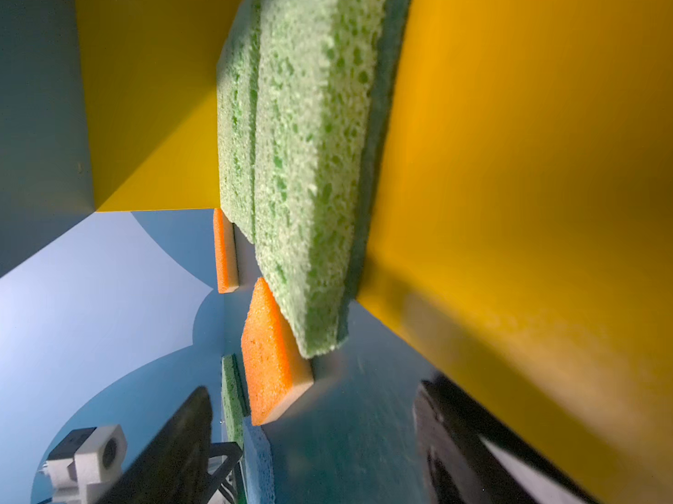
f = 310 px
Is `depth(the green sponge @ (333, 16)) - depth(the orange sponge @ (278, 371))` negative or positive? negative
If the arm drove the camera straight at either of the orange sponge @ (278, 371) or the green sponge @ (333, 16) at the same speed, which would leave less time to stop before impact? the green sponge
